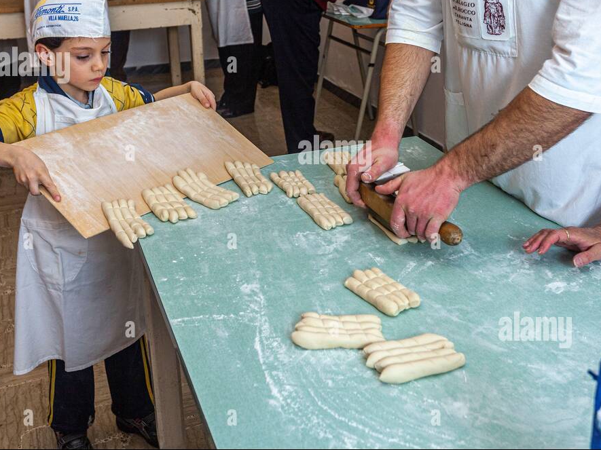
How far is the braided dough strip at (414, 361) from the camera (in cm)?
113.3
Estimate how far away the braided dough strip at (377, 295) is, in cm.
133.8
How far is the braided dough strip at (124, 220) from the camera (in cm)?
165.3
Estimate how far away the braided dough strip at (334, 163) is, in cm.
205.3
